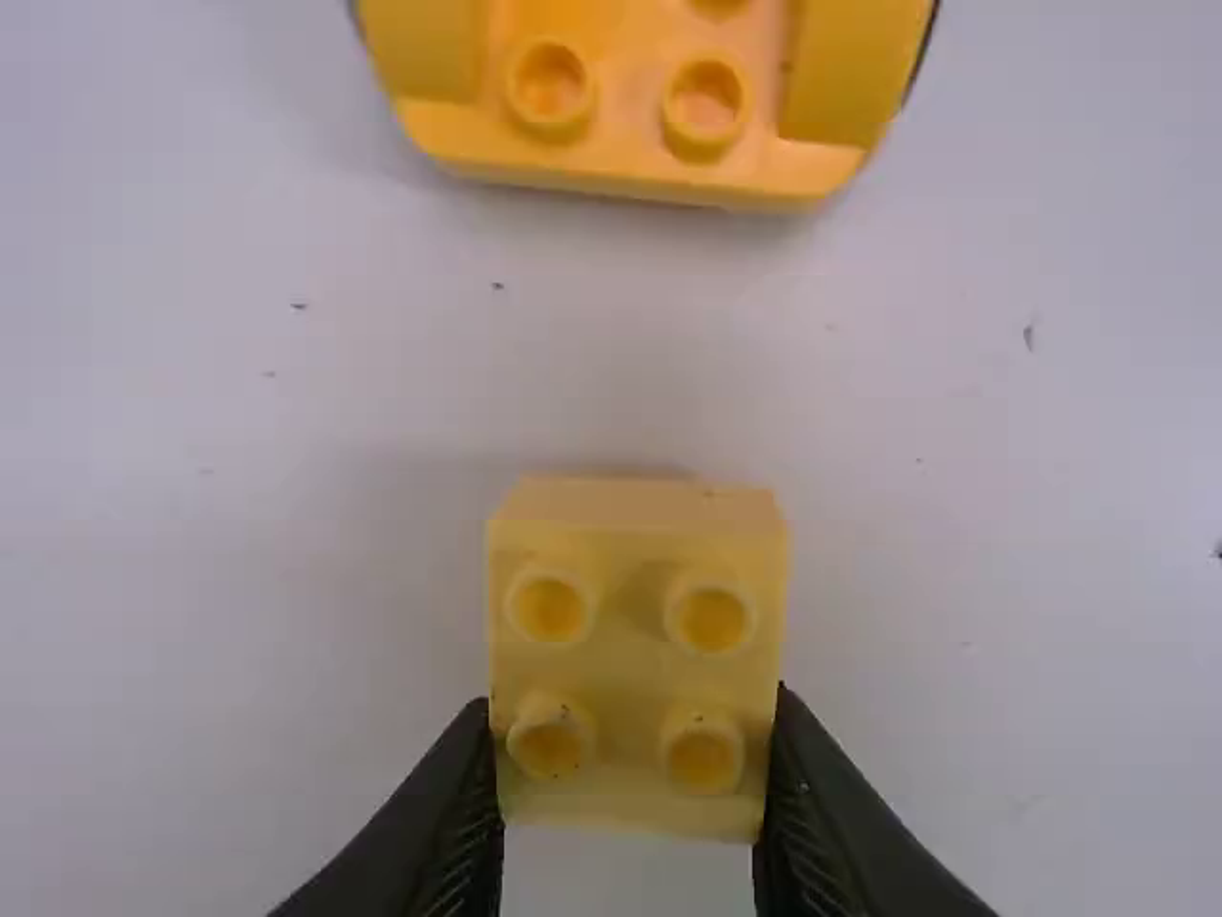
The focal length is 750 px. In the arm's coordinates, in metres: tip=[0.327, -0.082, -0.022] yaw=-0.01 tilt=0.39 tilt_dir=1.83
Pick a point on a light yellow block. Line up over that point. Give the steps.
Light yellow block: pixel (640, 650)
Going straight down, the gripper lands at: (631, 736)
Offset right in the image ≈ 0.002 m
Offset up in the image ≈ 0.015 m
Image right, in the arm's axes = (cos(yaw), sin(yaw)) = (cos(-0.01), sin(-0.01)) = (1.000, -0.010)
Image up, in the arm's axes = (-sin(yaw), cos(yaw)) = (0.010, 1.000)
Move = offset right × image right + offset up × image up = 0.002 × (1.000, -0.010) + 0.015 × (0.010, 1.000) = (0.002, 0.015) m
New position = tip + move = (0.327, -0.082) + (0.002, 0.015) = (0.329, -0.067) m
Length of the move = √(0.002² + 0.015²) = 0.015 m
Lined up before the move (within 0.02 m)? 0.015 < 0.02, so yes
